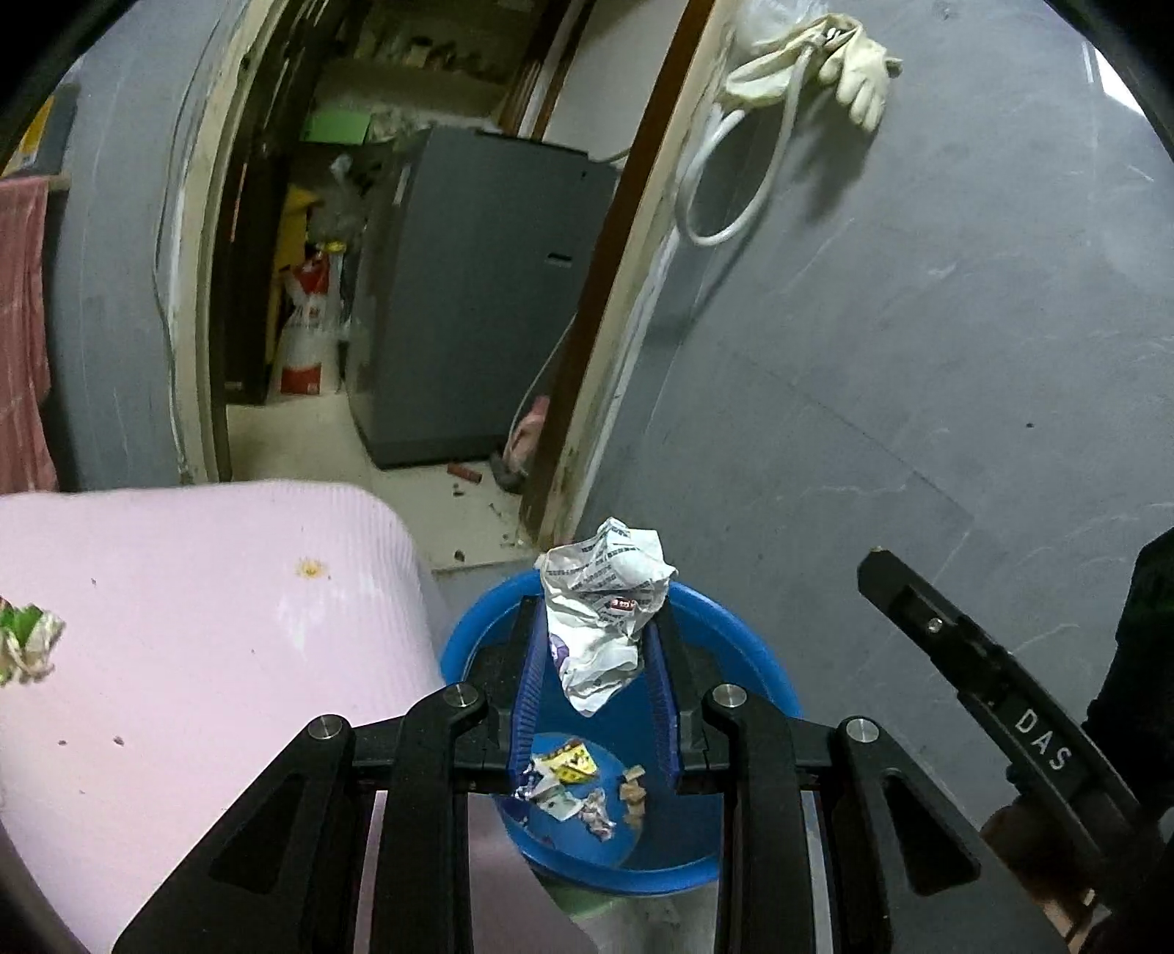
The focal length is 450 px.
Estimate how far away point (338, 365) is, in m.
1.328
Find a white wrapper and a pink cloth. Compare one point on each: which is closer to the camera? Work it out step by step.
White wrapper: pixel (605, 584), depth ≈ 11.5 cm
Pink cloth: pixel (230, 614), depth ≈ 14.5 cm
Compare the depths: 11.5 < 14.5
Closer to the camera: white wrapper
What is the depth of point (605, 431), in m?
0.874
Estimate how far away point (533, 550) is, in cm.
103.1
